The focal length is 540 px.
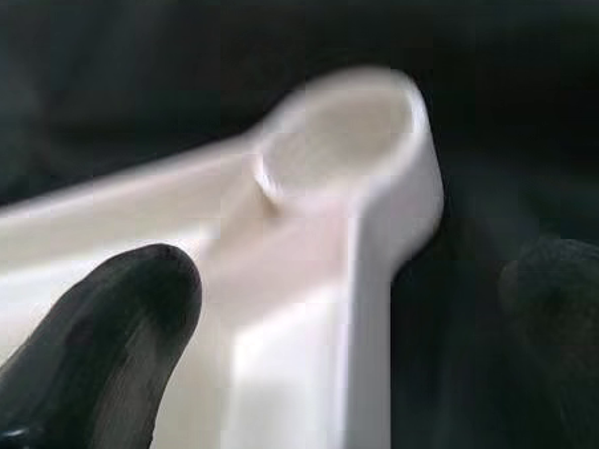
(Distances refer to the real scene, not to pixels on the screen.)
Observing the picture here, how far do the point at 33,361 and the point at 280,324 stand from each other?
10.1 centimetres

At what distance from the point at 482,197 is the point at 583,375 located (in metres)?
0.096

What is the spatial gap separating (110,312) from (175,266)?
0.018m

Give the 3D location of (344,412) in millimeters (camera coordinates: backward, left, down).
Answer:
(-118, -10, 42)

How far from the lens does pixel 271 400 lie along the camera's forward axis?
145mm

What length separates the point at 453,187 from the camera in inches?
6.85

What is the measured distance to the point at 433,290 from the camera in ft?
0.508

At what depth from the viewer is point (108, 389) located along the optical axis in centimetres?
6.5

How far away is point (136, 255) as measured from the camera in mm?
88

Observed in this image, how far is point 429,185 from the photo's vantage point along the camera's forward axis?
0.528ft

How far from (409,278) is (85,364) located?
112 mm

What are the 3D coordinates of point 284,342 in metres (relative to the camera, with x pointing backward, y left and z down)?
(-0.155, 0.004, 0.034)

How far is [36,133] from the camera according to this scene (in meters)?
0.303

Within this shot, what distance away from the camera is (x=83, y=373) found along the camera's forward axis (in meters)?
0.064

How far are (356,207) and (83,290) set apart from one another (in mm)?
82

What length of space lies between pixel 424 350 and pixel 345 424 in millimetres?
38

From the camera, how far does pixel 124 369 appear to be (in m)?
0.069

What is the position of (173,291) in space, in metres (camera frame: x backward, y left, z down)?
(-0.086, 0.020, 0.011)
